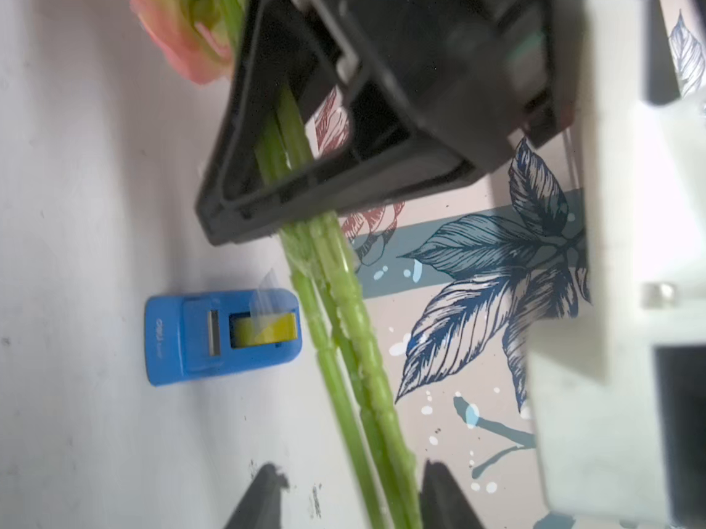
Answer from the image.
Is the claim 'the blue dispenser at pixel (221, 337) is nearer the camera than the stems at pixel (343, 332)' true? No
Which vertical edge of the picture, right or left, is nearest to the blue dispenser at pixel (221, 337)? Left
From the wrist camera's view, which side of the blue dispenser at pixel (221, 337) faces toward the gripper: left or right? Right
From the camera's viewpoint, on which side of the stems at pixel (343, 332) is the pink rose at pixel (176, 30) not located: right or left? Right
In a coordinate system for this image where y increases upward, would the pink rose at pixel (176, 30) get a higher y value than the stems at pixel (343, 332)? Yes
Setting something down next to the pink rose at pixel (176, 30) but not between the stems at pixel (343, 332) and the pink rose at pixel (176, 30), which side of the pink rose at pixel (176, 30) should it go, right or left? Left
